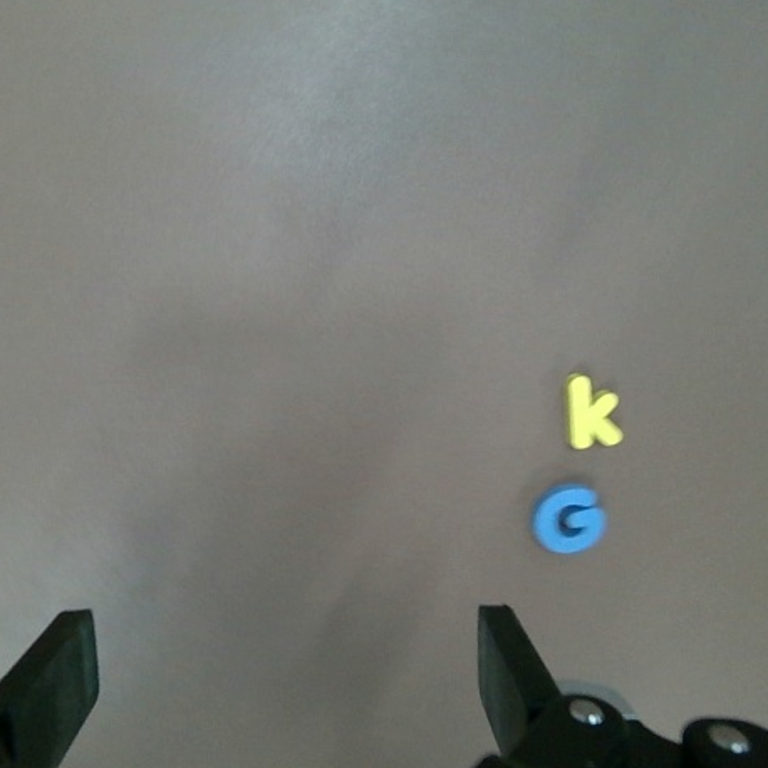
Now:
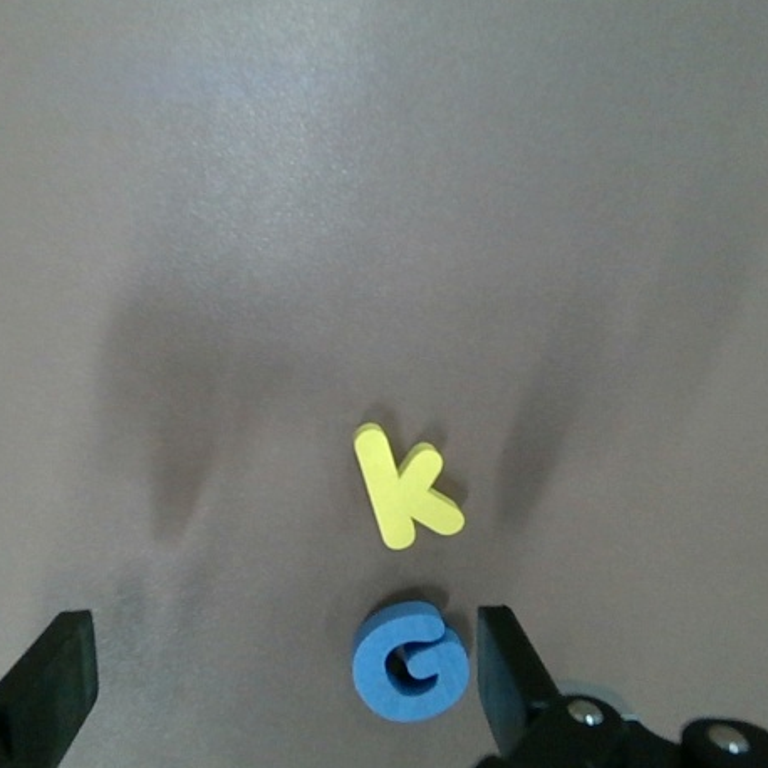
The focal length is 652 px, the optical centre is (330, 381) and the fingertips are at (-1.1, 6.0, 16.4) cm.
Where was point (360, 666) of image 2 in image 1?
[540, 517]
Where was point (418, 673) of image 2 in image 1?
[574, 524]
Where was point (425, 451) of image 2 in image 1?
[608, 394]
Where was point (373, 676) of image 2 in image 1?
[546, 523]
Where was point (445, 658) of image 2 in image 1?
[592, 517]
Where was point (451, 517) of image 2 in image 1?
[613, 435]
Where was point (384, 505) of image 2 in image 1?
[577, 422]
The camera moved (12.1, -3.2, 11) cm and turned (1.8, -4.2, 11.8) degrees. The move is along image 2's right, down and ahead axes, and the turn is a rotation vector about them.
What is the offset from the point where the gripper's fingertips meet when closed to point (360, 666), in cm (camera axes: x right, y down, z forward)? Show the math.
Same point in image 1: (540, 517)
Lens distortion: small
Corrected for the turn = (540, 517) rotated by (-1.8, 4.2, -11.8) degrees = (622, 490)
Parallax in x = 622 − 360 = 262 px
Pixels from centre = 622 − 330 = 292 px
Depth = (focal length × move right − pixels from centre × move ahead) / parallax = (652 × 12.1 − 292 × 11) / 262 = (7889.2 − 3212) / 262 = 4677.2 / 262 = 17.9 cm
Right of the camera = (x − centre x) × depth / focal length = (360 − 330) × 17.9 / 652 = 0.8 cm
Down from the camera = (y − centre y) × depth / focal length = (666 − 381) × 17.9 / 652 = 7.8 cm
From the fingertips = (right, down, depth) − fingertips = (0.8, 7.8, 17.9) − (-1.1, 6.0, 16.4) = (1.9, 1.8, 1.5) cm
Between the fingers? no
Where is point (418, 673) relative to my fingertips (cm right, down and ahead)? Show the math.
Same point in image 1: (574, 524)
Lens distortion: small
Corrected for the turn = (574, 524) rotated by (-1.8, 4.2, -11.8) degrees = (659, 490)
Parallax in x = 659 − 418 = 241 px
Pixels from centre = 659 − 330 = 329 px
Depth = (focal length × move right − pixels from centre × move ahead) / parallax = (652 × 12.1 − 329 × 11) / 241 = (7889.2 − 3619) / 241 = 4270.2 / 241 = 17.7 cm
Right of the camera = (x − centre x) × depth / focal length = (418 − 330) × 17.7 / 652 = 2.4 cm
Down from the camera = (y − centre y) × depth / focal length = (673 − 381) × 17.7 / 652 = 7.9 cm
From the fingertips = (right, down, depth) − fingertips = (2.4, 7.9, 17.7) − (-1.1, 6.0, 16.4) = (3.5, 1.9, 1.3) cm
Between the fingers? no
